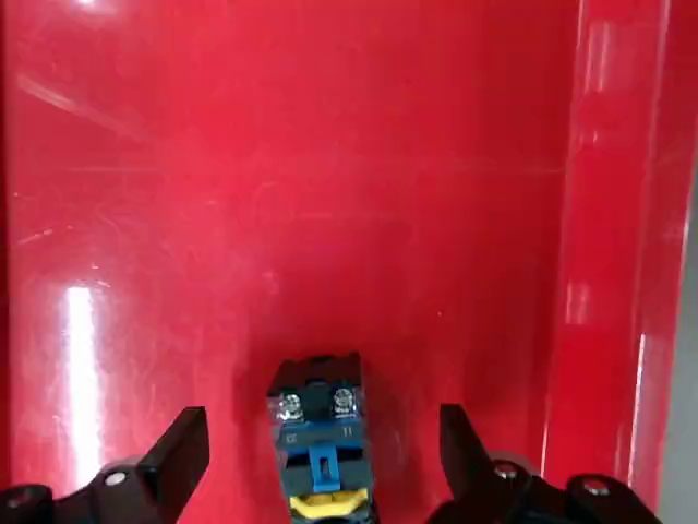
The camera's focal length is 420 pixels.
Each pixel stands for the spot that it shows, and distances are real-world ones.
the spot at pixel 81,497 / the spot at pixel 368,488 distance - 7.8 cm
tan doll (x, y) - tan doll not found
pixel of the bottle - not found
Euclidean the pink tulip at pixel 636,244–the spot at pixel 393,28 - not in view
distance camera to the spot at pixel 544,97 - 15.4 cm
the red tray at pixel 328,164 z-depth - 15.6 cm
